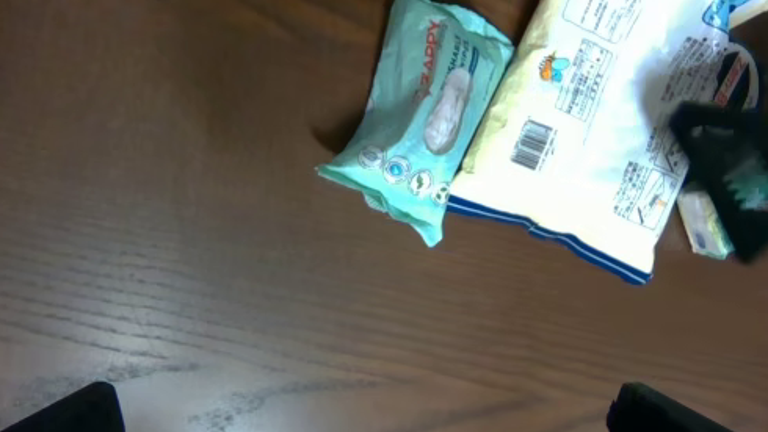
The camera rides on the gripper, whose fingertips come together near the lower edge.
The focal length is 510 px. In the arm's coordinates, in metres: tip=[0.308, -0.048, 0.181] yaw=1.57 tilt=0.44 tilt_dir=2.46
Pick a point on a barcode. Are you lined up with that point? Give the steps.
Barcode: pixel (533, 143)
Where the gripper would land: (258, 255)
Error right in the picture ~ 0.139 m
Error up in the picture ~ 0.061 m
Picture right, in the arm's axes = (cos(yaw), sin(yaw)) = (cos(1.57), sin(1.57)) = (0.001, 1.000)
Picture up, in the arm's axes = (-sin(yaw), cos(yaw)) = (-1.000, 0.001)
Move = error right * picture right + error up * picture up = 0.139 * (0.001, 1.000) + 0.061 * (-1.000, 0.001) = (-0.061, 0.139) m
New position = tip + move = (0.308, -0.048) + (-0.061, 0.139) = (0.247, 0.091) m
Length of the move = sqrt((-0.061)**2 + 0.139**2) = 0.152 m
Lined up (within 0.02 m)? 0.152 >= 0.02, so no
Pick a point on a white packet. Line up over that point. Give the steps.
White packet: pixel (574, 168)
Where the gripper would land: (258, 255)
Error right in the picture ~ 0.159 m
Error up in the picture ~ 0.048 m
Picture right, in the arm's axes = (cos(yaw), sin(yaw)) = (cos(1.57), sin(1.57)) = (0.001, 1.000)
Picture up, in the arm's axes = (-sin(yaw), cos(yaw)) = (-1.000, 0.001)
Move = error right * picture right + error up * picture up = 0.159 * (0.001, 1.000) + 0.048 * (-1.000, 0.001) = (-0.048, 0.159) m
New position = tip + move = (0.308, -0.048) + (-0.048, 0.159) = (0.260, 0.111) m
Length of the move = sqrt((-0.048)**2 + 0.159**2) = 0.166 m
Lined up already (within 0.02 m)? 0.166 >= 0.02, so no
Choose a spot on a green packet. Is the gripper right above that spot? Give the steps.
Green packet: pixel (445, 50)
Where the gripper would land: (258, 255)
Error right in the picture ~ 0.087 m
Error up in the picture ~ 0.105 m
Picture right, in the arm's axes = (cos(yaw), sin(yaw)) = (cos(1.57), sin(1.57)) = (0.001, 1.000)
Picture up, in the arm's axes = (-sin(yaw), cos(yaw)) = (-1.000, 0.001)
Move = error right * picture right + error up * picture up = 0.087 * (0.001, 1.000) + 0.105 * (-1.000, 0.001) = (-0.105, 0.087) m
New position = tip + move = (0.308, -0.048) + (-0.105, 0.087) = (0.203, 0.039) m
Length of the move = sqrt((-0.105)**2 + 0.087**2) = 0.136 m
Lined up (within 0.02 m)? 0.136 >= 0.02, so no
